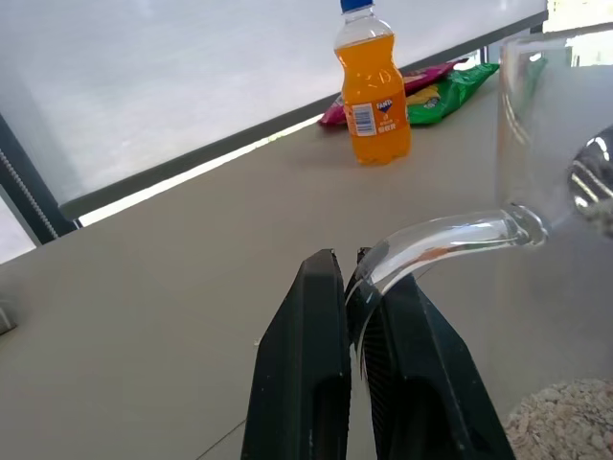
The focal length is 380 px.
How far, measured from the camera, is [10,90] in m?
0.54

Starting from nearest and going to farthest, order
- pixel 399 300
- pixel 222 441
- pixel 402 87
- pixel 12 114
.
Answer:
pixel 399 300, pixel 222 441, pixel 402 87, pixel 12 114

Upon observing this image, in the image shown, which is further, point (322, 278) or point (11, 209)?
point (11, 209)

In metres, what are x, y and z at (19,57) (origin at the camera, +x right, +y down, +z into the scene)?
(-0.418, -0.252, 0.539)

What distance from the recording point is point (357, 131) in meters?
0.41

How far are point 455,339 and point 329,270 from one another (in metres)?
0.03

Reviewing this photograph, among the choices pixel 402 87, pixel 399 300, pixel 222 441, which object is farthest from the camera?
pixel 402 87

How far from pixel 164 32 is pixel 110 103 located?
0.15m

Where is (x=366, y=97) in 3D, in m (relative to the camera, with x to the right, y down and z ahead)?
(0.060, -0.136, 0.384)

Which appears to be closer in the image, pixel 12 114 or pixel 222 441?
pixel 222 441

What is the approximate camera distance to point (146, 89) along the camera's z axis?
644 millimetres

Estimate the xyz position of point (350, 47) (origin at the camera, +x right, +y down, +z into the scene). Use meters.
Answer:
(0.042, -0.180, 0.368)

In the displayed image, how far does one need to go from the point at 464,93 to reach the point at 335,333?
1.737ft

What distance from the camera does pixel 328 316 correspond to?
6.8cm

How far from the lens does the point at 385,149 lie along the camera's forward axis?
0.41 meters

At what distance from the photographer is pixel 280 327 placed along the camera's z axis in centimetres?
6.9

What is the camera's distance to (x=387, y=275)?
75 mm

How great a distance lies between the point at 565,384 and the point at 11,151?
68.8 cm

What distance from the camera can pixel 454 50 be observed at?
1093 millimetres

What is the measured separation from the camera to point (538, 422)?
0.375ft

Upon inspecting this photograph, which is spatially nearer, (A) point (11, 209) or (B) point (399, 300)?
(B) point (399, 300)

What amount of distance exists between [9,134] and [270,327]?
25.86 inches

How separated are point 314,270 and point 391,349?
0.02 meters
